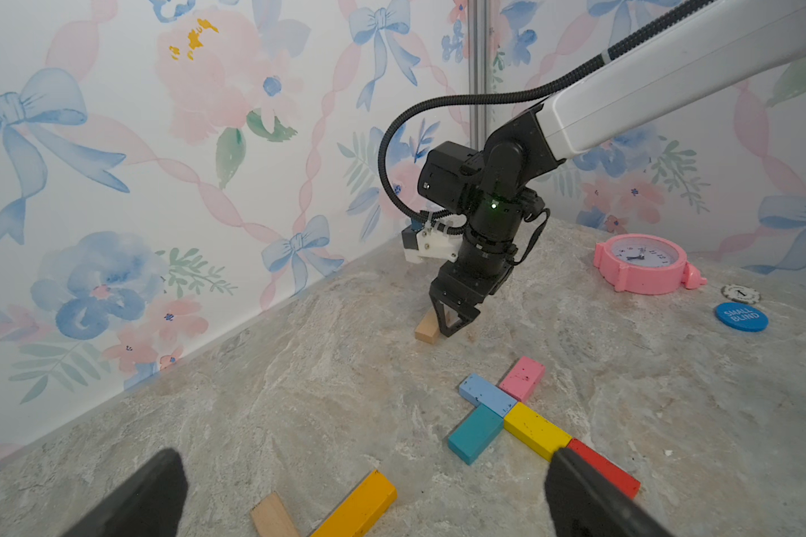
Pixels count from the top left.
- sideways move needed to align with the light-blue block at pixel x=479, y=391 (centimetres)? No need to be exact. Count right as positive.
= 13
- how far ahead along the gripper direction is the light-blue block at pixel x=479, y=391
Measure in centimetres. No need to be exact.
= 26
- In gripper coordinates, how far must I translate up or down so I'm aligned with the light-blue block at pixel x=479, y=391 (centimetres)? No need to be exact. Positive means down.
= 25
